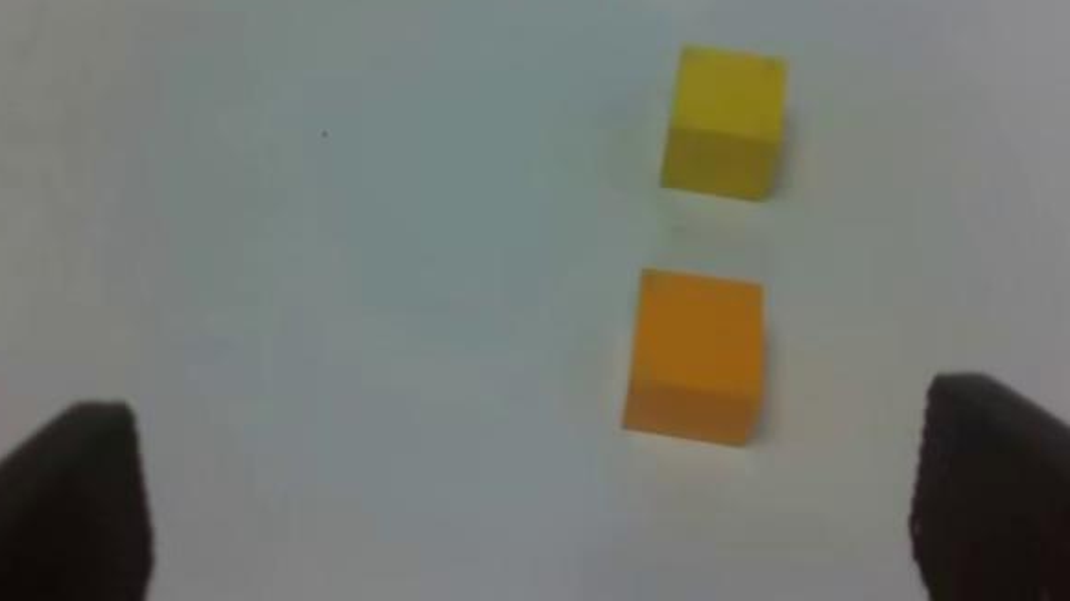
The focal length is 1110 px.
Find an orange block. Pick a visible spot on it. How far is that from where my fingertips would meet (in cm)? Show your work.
Where the fingertips would meet: at (518, 450), depth ~ 12.0 cm
Orange block: at (694, 388), depth ~ 34.6 cm
Forward = object depth - fingertip depth = 34.6 - 12.0 = 22.6 cm
Right of the fingertips ~ 6.3 cm
Down from the fingertips ~ 3.8 cm
Straight-line distance = sqrt(forward**2 + right**2 + down**2) = sqrt(22.6**2 + 6.3**2 + 3.8**2) = 23.8 cm
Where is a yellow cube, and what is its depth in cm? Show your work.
Position in the image: (727, 111)
Edges: (715, 194), (737, 54)
Size in pixels = sqrt((737 - 715)**2 + (194 - 54)**2) = 142 px
Actual size ~ 5.4 cm
Distance from the camera = focal length * actual size / size in pixels = 1110 * 5.4 / 142 = 42.2 cm
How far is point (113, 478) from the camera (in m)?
0.111
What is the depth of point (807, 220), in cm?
42.3
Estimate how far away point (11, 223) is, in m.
0.438
